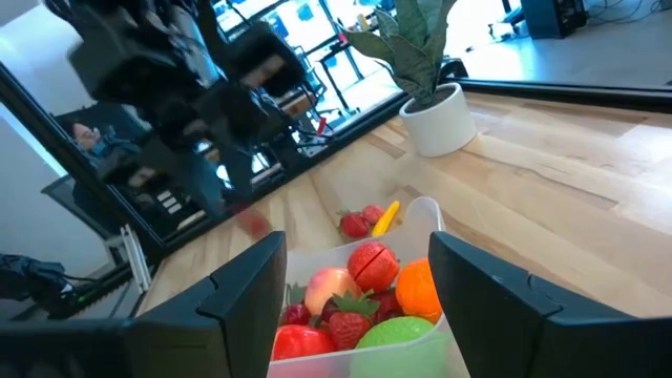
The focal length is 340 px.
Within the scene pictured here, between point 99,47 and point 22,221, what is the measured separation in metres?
4.012

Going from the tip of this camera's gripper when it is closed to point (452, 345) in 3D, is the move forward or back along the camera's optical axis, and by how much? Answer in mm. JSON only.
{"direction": "forward", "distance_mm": 139}

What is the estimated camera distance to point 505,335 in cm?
7.0

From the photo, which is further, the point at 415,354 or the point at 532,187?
the point at 532,187

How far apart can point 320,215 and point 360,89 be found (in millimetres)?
3880

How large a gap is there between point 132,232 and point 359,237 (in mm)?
545

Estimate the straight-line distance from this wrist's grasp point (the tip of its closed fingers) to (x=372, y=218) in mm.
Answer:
325

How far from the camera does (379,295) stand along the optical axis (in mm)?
294

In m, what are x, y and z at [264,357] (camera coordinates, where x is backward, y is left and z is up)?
(-0.080, 0.016, -0.040)

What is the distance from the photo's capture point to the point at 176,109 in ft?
0.847

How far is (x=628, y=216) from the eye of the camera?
269 millimetres

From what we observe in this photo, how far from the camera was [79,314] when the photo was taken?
0.749 m

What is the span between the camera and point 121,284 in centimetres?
76.7

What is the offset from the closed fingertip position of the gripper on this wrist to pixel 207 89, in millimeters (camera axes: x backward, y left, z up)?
(-130, 99, 87)

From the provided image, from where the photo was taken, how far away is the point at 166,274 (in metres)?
0.673

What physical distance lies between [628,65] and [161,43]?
279.8 cm

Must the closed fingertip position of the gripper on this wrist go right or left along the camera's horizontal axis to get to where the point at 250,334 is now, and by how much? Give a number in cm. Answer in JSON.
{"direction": "left", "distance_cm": 2.8}

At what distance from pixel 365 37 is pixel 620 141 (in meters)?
0.313

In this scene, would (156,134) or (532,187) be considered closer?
(156,134)

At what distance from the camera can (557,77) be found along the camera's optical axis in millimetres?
2474

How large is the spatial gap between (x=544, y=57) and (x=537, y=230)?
3244 mm

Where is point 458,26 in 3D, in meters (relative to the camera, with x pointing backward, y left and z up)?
(-3.678, -1.351, 1.747)

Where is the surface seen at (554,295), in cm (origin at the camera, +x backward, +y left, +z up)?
(-6.5, -4.3, -2.1)

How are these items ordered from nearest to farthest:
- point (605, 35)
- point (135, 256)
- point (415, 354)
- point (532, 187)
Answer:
point (415, 354) → point (532, 187) → point (135, 256) → point (605, 35)

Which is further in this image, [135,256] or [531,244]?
[135,256]

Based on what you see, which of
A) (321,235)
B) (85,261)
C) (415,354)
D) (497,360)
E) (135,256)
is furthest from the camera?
(85,261)

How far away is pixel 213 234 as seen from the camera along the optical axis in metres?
0.723
